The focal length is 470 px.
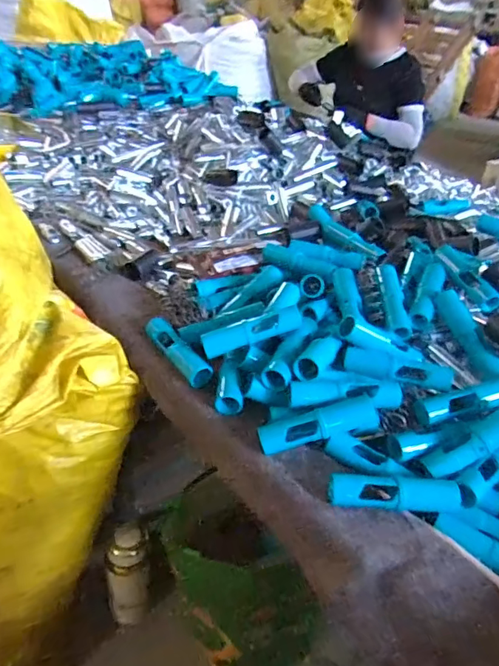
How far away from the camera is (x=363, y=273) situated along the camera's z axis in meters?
0.657

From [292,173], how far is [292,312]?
1.907ft

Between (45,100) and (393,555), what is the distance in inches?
60.47

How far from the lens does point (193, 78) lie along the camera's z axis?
140.2cm

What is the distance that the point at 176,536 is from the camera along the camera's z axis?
0.782m

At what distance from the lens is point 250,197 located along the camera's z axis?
3.216 ft

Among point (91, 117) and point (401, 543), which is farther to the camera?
point (91, 117)

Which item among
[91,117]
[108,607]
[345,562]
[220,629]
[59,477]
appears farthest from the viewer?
[91,117]

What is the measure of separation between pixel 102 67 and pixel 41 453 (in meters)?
1.459

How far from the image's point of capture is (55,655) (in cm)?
79.7

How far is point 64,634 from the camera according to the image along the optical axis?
0.814 meters

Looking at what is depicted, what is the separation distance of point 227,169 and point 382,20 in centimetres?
145.9

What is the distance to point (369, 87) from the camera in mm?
2117

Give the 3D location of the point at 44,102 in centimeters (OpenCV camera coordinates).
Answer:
(-61.3, -68.6, 141.7)

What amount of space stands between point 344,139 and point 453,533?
94.7 centimetres

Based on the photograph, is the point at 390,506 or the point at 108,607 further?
the point at 108,607

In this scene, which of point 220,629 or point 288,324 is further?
point 220,629

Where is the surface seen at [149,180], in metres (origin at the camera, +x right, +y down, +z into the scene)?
(-0.213, -0.324, 1.008)

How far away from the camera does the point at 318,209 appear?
894 millimetres

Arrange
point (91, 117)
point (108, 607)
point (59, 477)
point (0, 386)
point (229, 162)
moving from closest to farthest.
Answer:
point (0, 386) < point (59, 477) < point (108, 607) < point (229, 162) < point (91, 117)

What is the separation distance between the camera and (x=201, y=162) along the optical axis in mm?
1036

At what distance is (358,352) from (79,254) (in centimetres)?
50.4

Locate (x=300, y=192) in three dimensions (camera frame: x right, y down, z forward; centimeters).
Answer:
(10.8, -29.9, 101.5)
